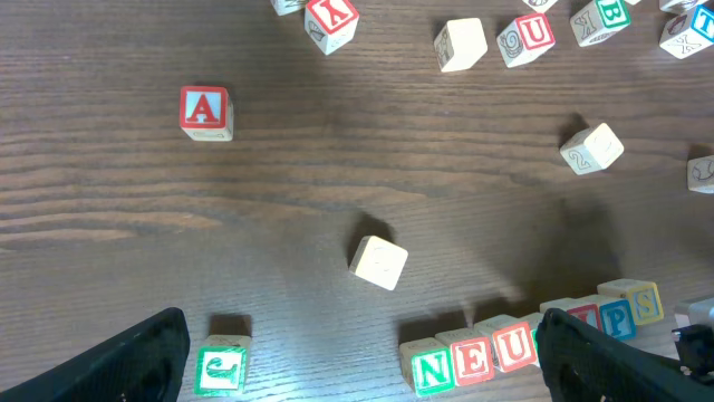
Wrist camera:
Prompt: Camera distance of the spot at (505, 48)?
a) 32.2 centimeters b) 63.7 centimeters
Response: a

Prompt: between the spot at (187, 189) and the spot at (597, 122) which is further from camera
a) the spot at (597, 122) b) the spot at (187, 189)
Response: a

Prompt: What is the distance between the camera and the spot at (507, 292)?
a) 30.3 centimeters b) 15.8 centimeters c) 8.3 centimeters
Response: a

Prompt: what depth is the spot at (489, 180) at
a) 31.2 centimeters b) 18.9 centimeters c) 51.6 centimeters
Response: a

